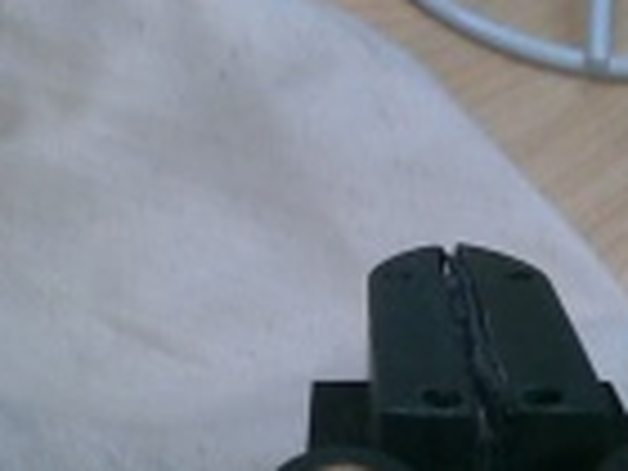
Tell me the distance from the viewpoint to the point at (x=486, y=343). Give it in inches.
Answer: 3.6 inches
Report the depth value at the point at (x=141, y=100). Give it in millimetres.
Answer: 212 millimetres
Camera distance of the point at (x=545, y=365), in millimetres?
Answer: 86 millimetres
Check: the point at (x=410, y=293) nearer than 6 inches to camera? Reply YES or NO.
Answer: YES
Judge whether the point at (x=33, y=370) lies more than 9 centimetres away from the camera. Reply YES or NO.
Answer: YES
